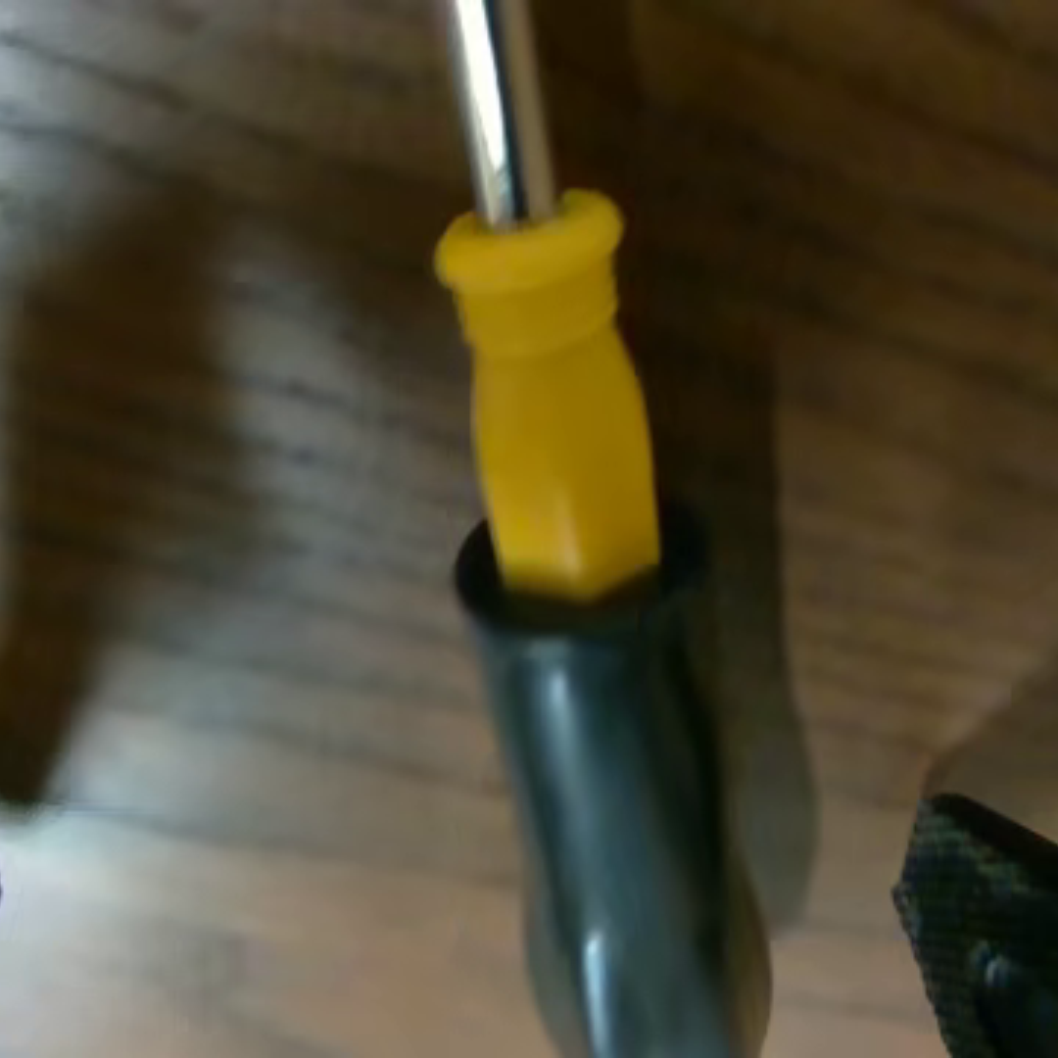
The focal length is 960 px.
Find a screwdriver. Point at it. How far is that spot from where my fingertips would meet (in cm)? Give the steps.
Where the fingertips would meet: pixel (436, 875), depth ~ 9.5 cm
Screwdriver: pixel (580, 571), depth ~ 6.2 cm
Ahead = object depth - fingertip depth = 6.2 - 9.5 = -3.3 cm
Right of the fingertips ~ 0.9 cm
Down from the fingertips ~ -3.2 cm
Straight-line distance = sqrt(ahead**2 + right**2 + down**2) = sqrt((-3.3)**2 + 0.9**2 + (-3.2)**2) = 4.7 cm
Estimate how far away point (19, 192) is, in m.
0.061
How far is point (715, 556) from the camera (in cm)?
7.7
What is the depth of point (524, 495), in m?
0.060
